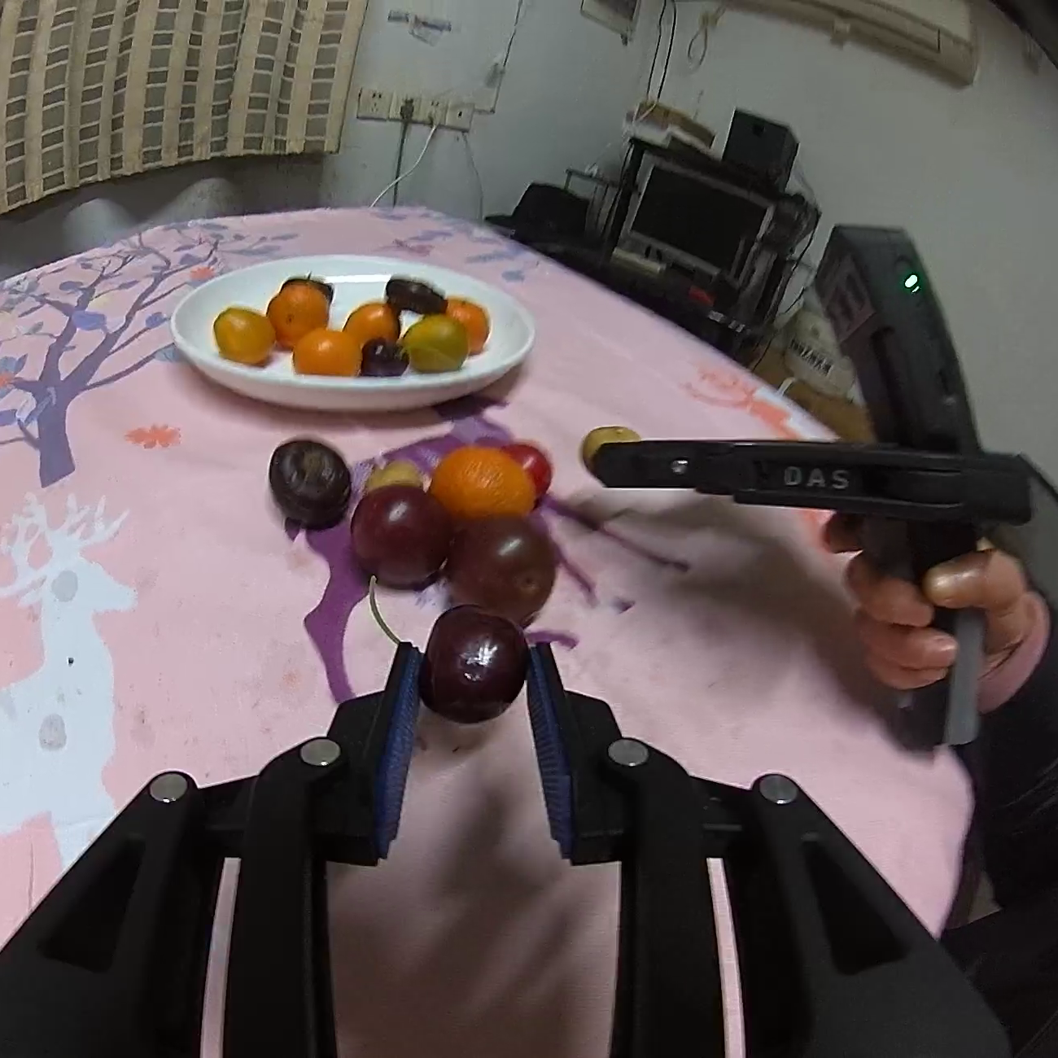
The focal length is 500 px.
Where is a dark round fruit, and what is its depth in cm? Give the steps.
Pixel: (476, 655)
Edge pixels: (456, 722), (491, 612)
Size in the image = √((491 - 456)² + (722 - 612)²) = 115 px
Physical size ≈ 3.0 cm
Depth = focal length · physical size / size in the image = 500 · 3.0 / 115 = 13.0 cm
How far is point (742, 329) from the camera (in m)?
0.91
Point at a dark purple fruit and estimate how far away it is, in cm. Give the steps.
Pixel: (399, 523)
Edge pixels: (401, 484), (401, 587)
Size in the image = 587 - 484 = 103 px
Physical size ≈ 3.8 cm
Depth = focal length · physical size / size in the image = 500 · 3.8 / 103 = 18.4 cm
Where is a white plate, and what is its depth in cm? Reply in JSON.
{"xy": [358, 281], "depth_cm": 39.9}
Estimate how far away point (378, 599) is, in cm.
19.1
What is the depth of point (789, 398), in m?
1.02
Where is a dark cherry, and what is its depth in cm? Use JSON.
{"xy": [381, 358], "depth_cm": 27.3}
